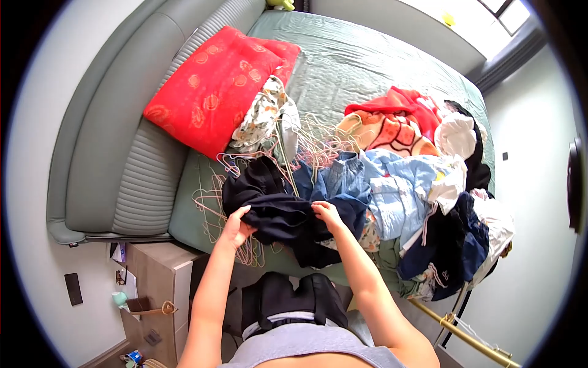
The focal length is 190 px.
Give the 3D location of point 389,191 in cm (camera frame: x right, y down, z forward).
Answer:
(39.5, 2.5, 71.3)

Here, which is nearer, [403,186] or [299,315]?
[299,315]

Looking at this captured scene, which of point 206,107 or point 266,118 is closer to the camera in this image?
point 206,107

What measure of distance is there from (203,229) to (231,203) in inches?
9.05

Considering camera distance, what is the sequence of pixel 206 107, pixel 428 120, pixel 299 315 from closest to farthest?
pixel 299 315 → pixel 206 107 → pixel 428 120

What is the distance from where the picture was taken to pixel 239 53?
73.6 centimetres

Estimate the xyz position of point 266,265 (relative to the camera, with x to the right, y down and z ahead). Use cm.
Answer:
(-13.4, 39.6, 87.1)

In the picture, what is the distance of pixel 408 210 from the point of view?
66.3 centimetres

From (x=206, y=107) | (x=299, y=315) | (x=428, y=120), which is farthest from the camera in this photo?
(x=428, y=120)

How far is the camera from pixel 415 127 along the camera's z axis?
0.748 metres

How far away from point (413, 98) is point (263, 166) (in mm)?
910

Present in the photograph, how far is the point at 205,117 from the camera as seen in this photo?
0.687m

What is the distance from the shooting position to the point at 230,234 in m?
0.421

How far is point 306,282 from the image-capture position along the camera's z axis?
2.094ft

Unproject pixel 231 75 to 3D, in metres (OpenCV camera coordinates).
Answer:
(-0.278, -0.488, 0.704)

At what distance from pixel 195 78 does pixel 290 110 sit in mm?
471

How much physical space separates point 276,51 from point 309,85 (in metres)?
0.279

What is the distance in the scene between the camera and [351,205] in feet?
2.360

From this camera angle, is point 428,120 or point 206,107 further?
point 428,120

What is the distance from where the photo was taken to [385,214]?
0.687 metres

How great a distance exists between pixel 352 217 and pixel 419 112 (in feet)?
2.283

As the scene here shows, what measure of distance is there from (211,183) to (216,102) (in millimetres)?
392

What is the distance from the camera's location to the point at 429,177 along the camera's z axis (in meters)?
0.649
